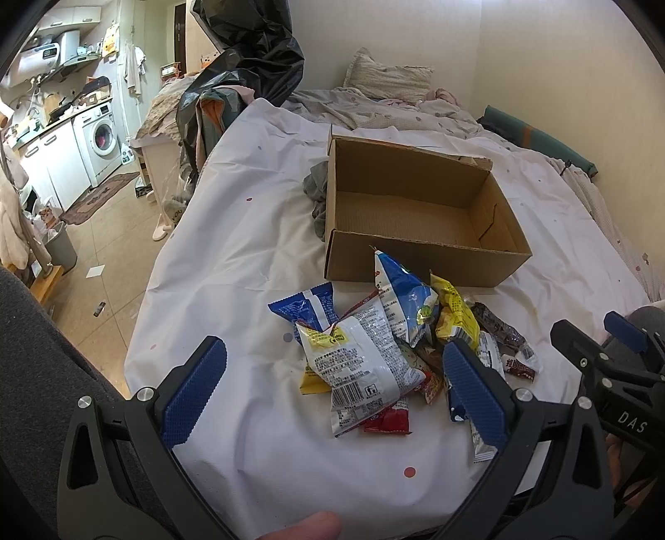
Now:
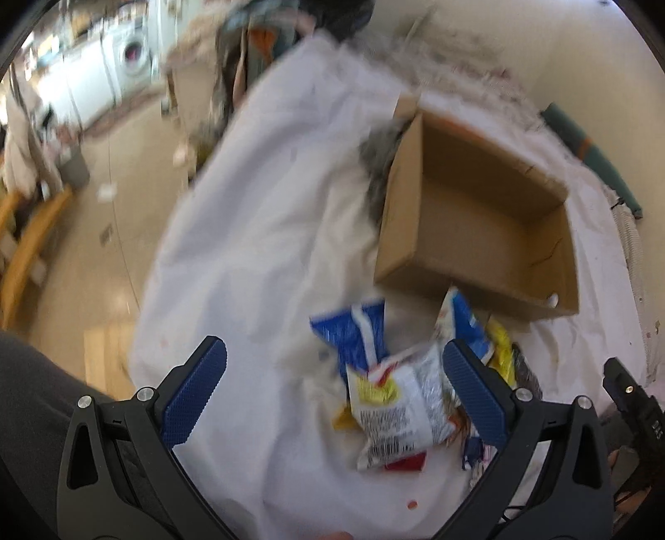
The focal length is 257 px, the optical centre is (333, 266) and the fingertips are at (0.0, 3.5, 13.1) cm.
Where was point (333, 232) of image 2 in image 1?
[287, 248]
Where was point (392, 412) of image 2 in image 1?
[342, 353]
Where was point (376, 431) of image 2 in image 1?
[331, 374]
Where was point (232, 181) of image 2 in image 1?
[203, 223]
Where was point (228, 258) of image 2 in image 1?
[205, 281]
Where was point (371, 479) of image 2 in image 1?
[354, 445]
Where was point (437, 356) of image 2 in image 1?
[382, 310]
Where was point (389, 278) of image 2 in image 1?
[330, 263]
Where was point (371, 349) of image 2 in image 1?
[324, 318]
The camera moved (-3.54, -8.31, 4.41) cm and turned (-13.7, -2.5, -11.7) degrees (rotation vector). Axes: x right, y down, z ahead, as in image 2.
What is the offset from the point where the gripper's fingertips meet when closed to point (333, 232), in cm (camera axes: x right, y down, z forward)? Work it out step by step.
Match in image 1: (287, 248)
Lens distortion: small
Corrected for the turn = (287, 248) rotated by (13.7, 2.5, 11.7) degrees = (308, 176)
Disparity in y = 176 - 232 = -56 px
Pixels from centre = 176 - 266 = -90 px
Depth = (focal length · move down - pixels from centre · move ahead) / disparity = (257 · (-8.31) - (-90) · 4.41) / (-56) = (-2135.67 - (-396.9)) / (-56) = -1738.77 / (-56) = 31.0 cm
Right of the camera = (x - centre x) · depth / focal length = (333 - 333) · 31.0 / 257 = 0.0 cm
Down from the camera = (y - centre y) · depth / focal length = (232 - 266) · 31.0 / 257 = -4.1 cm
From the fingertips = (right, down, depth) - fingertips = (0.0, -4.1, 31.0) - (0.0, 3.5, 13.1) = (0.0, -7.6, 17.9) cm
Between the fingers? no
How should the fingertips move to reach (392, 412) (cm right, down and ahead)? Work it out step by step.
Match in image 1: (342, 353)
Lens distortion: too large to triangulate
Depth by eye ≈ 16.0 cm
Right of the camera ≈ 4.3 cm
Down from the camera ≈ 10.6 cm
From the fingertips = (right, down, depth) - fingertips = (4.3, 10.6, 16.0) - (0.0, 3.5, 13.1) = (4.3, 7.1, 2.9) cm
Between the fingers? no
